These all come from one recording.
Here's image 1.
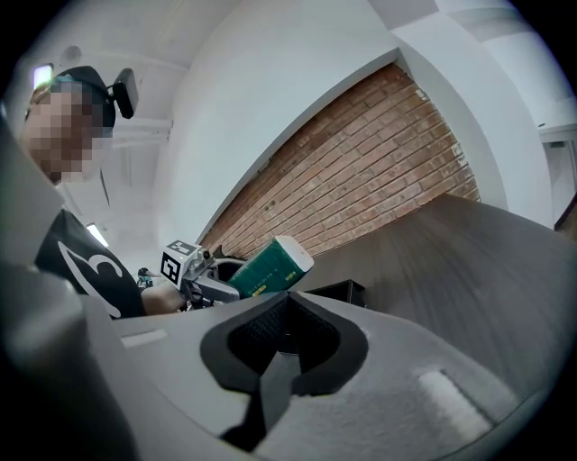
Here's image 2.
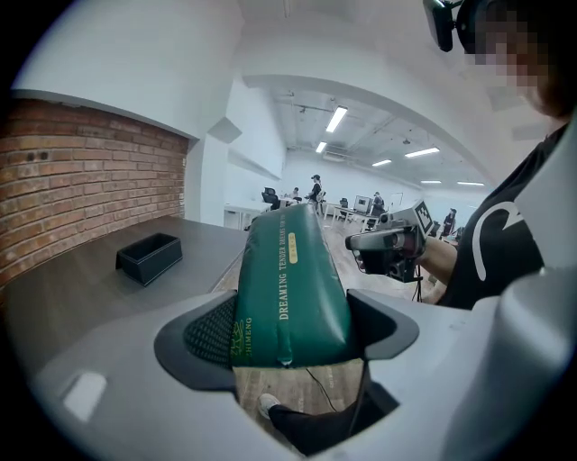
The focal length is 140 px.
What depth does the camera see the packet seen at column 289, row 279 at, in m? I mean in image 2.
0.082 m.
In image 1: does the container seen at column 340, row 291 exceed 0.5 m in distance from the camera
No.
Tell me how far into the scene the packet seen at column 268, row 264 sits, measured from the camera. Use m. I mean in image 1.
0.185 m.
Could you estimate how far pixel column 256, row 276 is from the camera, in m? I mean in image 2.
0.088 m.
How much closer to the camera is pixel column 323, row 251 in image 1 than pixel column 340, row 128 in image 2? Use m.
2.621 m.
